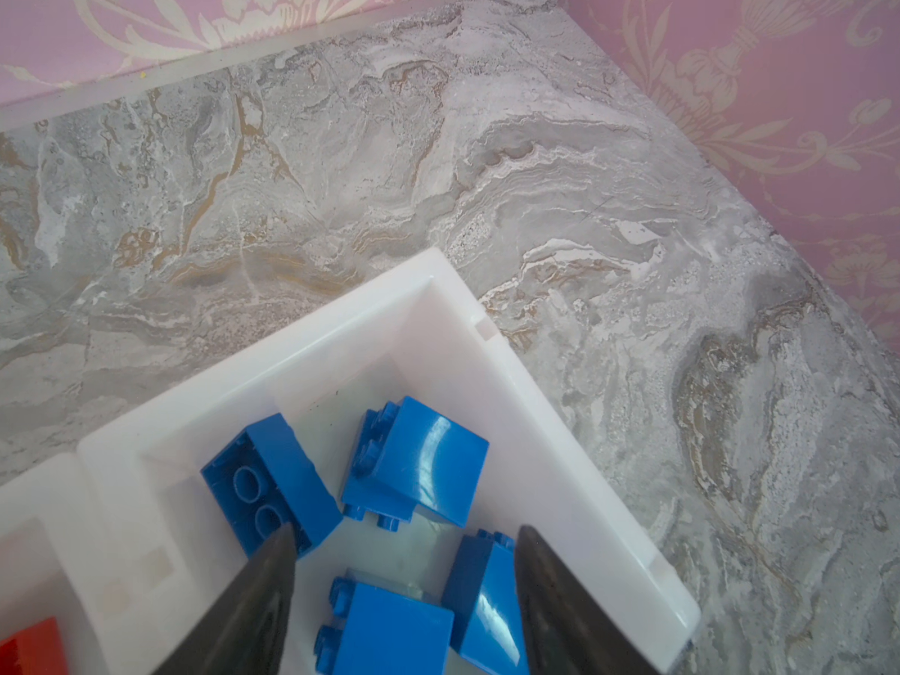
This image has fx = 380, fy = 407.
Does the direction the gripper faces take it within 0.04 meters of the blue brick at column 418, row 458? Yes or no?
yes
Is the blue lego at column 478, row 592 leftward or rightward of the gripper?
right
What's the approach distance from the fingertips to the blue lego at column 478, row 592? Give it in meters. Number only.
0.026
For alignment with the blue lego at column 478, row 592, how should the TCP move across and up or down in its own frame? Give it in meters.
0.029 right; 0.061 down
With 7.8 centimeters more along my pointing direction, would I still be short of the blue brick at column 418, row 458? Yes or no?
no
